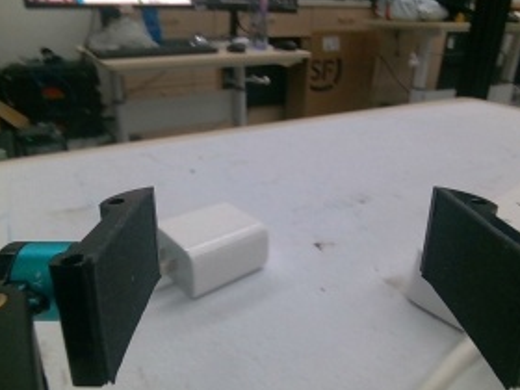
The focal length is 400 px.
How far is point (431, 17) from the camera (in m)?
2.099
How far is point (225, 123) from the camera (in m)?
2.054
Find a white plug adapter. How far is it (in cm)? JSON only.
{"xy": [214, 240], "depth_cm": 20.6}
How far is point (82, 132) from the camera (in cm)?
251.6
